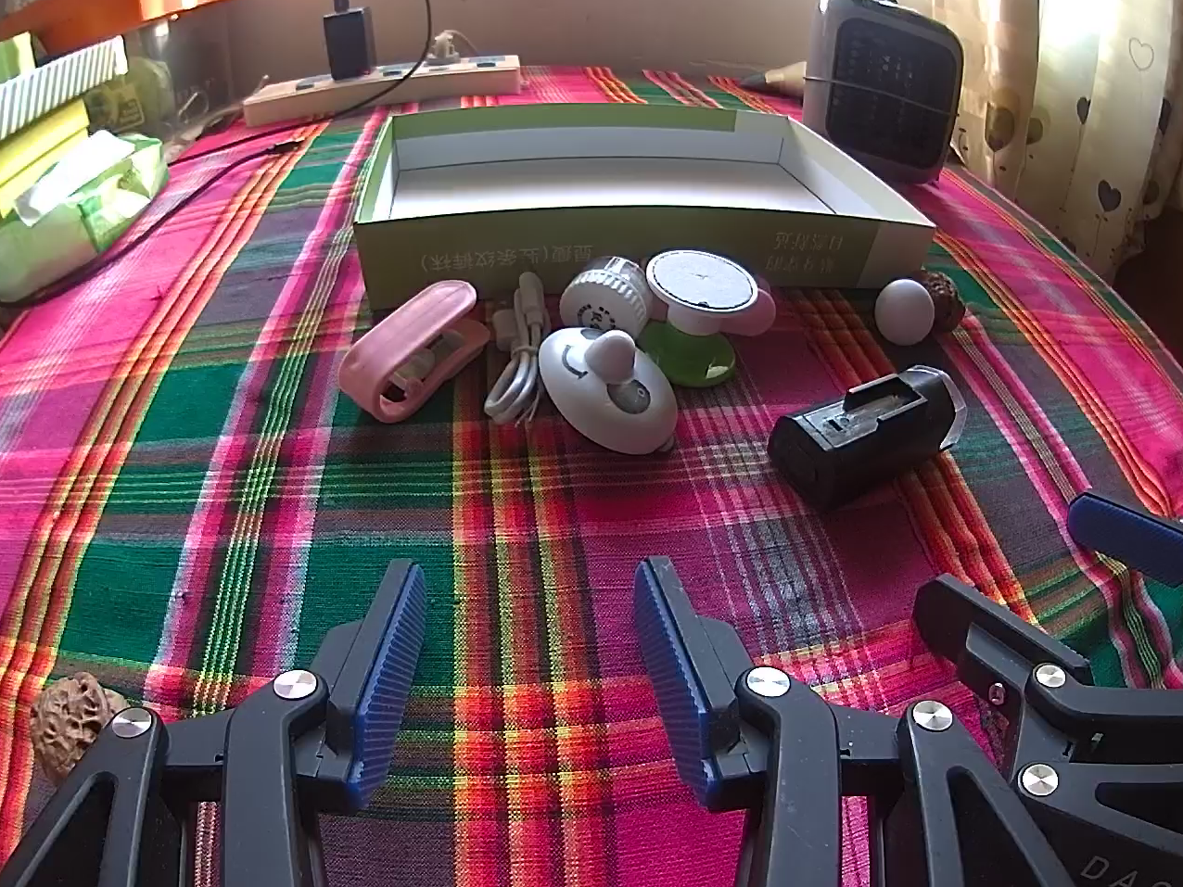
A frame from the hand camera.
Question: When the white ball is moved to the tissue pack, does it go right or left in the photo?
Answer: left

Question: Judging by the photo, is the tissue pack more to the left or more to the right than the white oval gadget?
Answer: left

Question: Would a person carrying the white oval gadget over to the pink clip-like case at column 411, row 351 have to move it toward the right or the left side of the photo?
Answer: left

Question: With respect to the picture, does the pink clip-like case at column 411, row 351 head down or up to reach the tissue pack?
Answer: up

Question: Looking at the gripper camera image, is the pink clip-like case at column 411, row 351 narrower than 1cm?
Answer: no

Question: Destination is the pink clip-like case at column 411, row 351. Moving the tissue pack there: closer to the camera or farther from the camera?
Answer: closer

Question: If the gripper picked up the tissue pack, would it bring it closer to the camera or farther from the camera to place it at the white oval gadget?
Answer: closer

